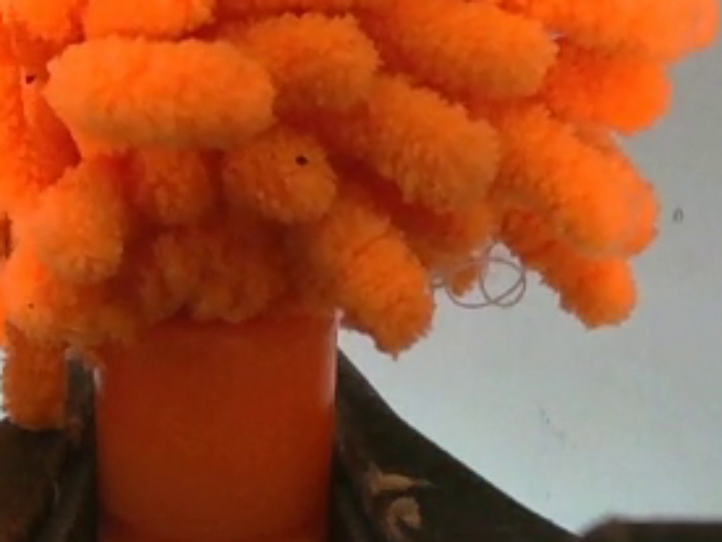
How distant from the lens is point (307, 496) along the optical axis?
0.321 ft

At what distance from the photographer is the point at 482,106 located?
8.9 cm

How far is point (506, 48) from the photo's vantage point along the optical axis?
3.27 inches

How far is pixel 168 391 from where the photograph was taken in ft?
0.298

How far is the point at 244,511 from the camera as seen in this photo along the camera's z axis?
0.310 ft

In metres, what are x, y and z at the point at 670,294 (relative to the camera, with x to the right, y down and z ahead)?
(0.132, 0.010, 0.466)

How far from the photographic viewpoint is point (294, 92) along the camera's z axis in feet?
0.255

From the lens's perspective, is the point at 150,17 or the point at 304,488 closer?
the point at 150,17

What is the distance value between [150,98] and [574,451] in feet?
1.333

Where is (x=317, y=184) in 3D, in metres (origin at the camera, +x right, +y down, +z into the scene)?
(-0.003, -0.007, 0.080)

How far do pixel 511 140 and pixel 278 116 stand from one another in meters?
0.021

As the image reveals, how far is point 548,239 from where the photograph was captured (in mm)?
99

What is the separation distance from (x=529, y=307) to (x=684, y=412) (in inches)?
3.11

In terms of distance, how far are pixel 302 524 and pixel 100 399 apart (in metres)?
0.022

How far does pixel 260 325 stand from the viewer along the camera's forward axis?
0.297ft

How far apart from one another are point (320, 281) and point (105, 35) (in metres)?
0.026

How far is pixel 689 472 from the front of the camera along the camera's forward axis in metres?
0.461

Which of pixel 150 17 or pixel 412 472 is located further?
pixel 412 472

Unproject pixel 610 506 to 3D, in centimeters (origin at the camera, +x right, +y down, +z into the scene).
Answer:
(10.3, 9.8, 45.5)
